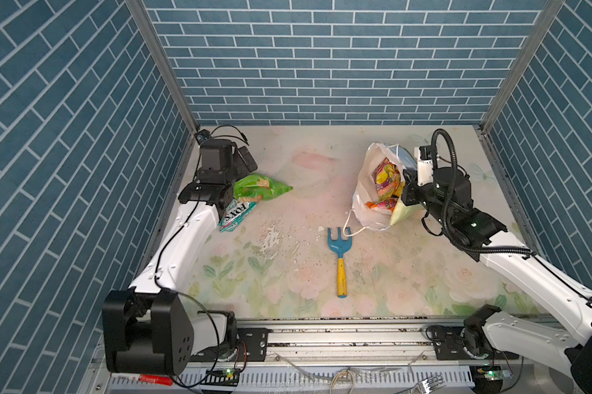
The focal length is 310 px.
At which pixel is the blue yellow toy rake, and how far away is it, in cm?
(341, 245), 90.3 cm
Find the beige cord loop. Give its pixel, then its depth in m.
(347, 371), 0.705 m
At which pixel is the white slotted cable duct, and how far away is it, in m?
(289, 377), 0.714 m
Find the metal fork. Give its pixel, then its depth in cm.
(430, 384), 69.2 cm
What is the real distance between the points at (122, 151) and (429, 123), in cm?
108.9
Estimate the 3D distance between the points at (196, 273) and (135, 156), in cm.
38.9
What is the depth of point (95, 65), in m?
0.75
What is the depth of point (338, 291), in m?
0.83
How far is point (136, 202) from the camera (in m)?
0.92
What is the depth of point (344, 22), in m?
0.95
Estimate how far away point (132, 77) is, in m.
0.91
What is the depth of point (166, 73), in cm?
106.4
